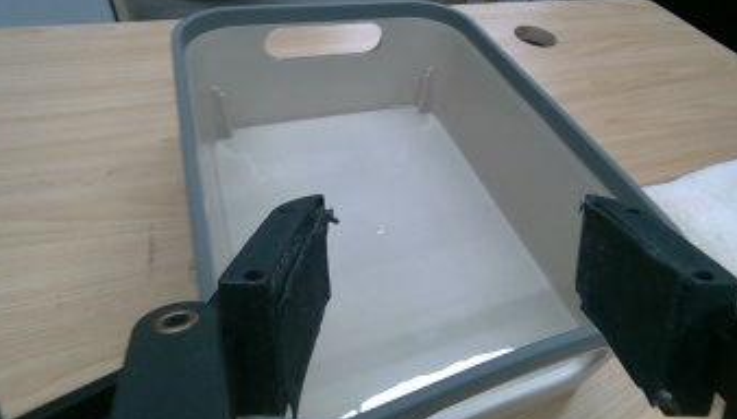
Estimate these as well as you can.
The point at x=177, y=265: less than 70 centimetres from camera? Yes.
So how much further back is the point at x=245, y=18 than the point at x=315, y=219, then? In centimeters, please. Around 21 centimetres, I think.
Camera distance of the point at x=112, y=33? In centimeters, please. 44 centimetres from the camera.
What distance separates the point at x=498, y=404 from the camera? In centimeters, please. Somewhere near 20 centimetres.
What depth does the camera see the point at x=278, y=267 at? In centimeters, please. Somewhere near 8 centimetres.
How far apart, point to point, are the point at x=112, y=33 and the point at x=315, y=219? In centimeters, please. Approximately 44 centimetres.
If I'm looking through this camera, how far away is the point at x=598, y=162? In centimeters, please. Close to 23 centimetres.
